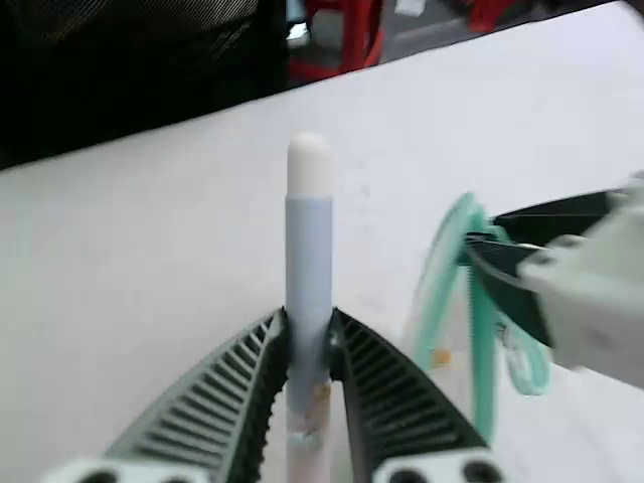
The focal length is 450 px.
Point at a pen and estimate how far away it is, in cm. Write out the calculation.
Pixel: (307, 243)
Endpoints: (285, 307), (332, 307)
Apparent span = 332 - 285 = 47 px
Physical span ≈ 1.4 cm
Depth = focal length · physical span / apparent span = 450 · 1.4 / 47 = 13.4 cm
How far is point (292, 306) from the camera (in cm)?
13.1
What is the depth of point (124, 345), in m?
0.38
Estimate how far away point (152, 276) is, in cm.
41.0
